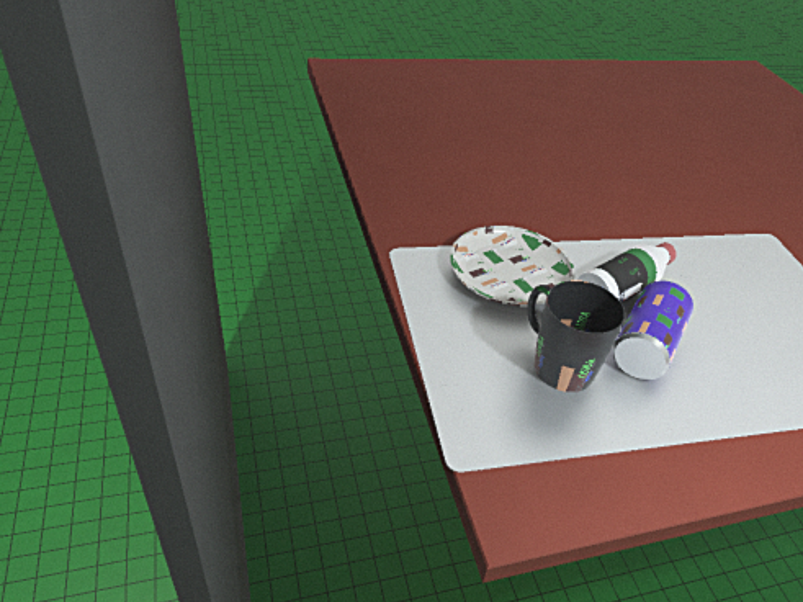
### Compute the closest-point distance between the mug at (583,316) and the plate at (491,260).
3.4 cm

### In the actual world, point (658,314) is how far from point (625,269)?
9.8 cm

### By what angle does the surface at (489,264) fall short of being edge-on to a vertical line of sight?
90 degrees

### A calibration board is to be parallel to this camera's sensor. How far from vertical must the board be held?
41 degrees

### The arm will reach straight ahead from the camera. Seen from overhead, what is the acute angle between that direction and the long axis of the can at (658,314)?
28 degrees

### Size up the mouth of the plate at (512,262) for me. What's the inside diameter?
15.7 cm

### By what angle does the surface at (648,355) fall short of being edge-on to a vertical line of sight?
0 degrees

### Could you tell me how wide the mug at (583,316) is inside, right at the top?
8.3 cm

